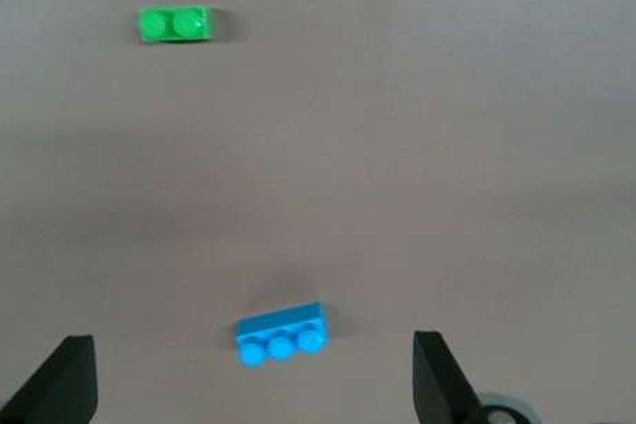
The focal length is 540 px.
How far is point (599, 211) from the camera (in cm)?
58.0
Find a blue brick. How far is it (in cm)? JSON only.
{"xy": [276, 334], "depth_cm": 56.8}
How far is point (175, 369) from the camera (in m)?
0.622
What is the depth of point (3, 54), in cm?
55.8
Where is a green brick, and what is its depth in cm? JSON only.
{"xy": [162, 24], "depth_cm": 50.3}
